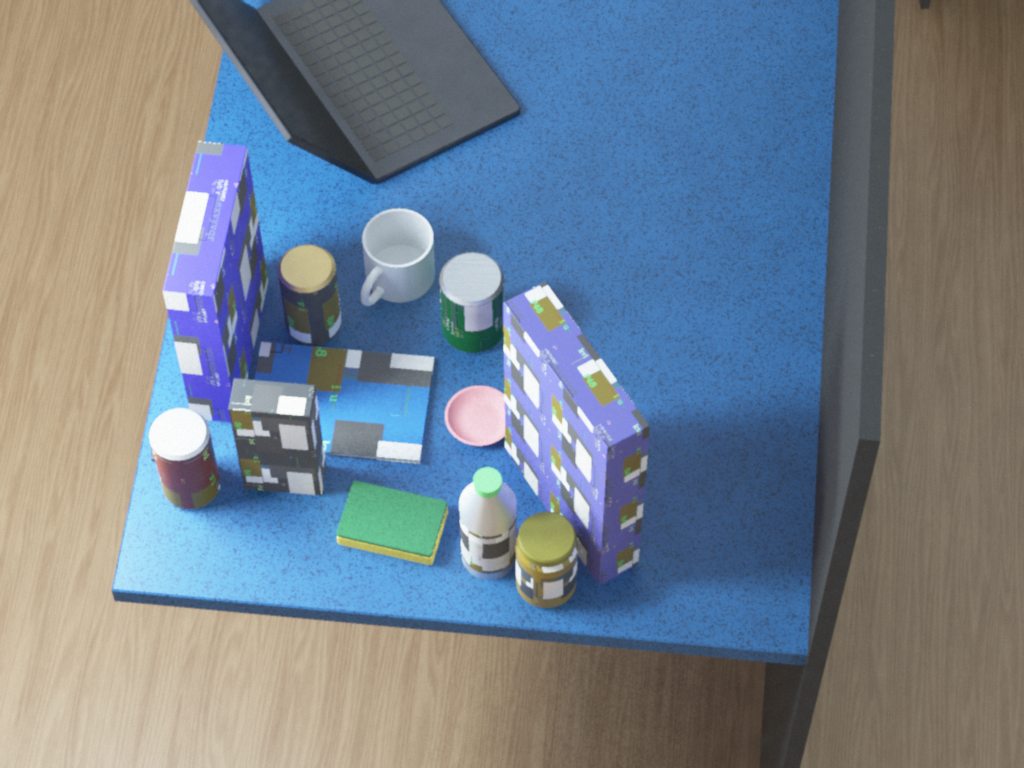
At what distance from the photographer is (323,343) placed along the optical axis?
2.954 metres

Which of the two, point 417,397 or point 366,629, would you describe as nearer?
point 417,397

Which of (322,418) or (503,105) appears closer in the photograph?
(322,418)

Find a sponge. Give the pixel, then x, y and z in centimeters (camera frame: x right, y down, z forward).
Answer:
[392, 522], at (-13.3, 15.5, 280.8)

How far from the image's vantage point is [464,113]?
3116 millimetres

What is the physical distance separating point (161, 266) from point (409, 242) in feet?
3.359

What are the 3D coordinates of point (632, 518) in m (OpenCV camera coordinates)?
(0.129, 0.144, 2.699)

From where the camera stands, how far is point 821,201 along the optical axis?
10.041ft

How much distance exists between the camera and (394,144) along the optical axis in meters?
3.091

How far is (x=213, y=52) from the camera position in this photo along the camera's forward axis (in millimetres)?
4167

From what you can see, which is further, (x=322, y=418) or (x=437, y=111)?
(x=437, y=111)

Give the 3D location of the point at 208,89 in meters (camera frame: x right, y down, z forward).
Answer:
(-0.498, -0.483, 4.127)

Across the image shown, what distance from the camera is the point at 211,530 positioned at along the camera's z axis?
2832mm

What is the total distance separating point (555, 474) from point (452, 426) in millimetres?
192

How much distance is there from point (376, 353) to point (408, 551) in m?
0.271

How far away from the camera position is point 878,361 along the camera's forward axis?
2365 millimetres

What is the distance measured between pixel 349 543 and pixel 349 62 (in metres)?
0.678

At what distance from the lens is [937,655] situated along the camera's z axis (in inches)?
141.74

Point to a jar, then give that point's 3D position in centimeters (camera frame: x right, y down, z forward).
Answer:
(546, 559), at (3.7, 18.7, 268.5)
